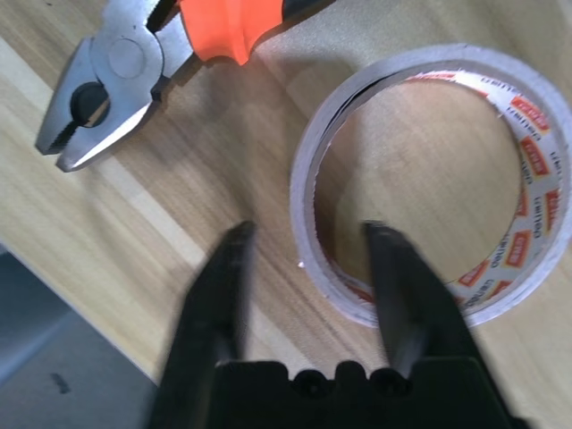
The range from the camera to the whitish tape roll located at (446, 60) is 95 mm.
The range from the camera to the point at (24, 209) is 120 mm.
The range from the camera to the point at (513, 219) is 118 mm.
The range from the camera to the point at (326, 332) is 130 mm.
The range from the camera to the point at (108, 64) is 93 mm.
The range from the camera to the point at (408, 109) is 110 mm.
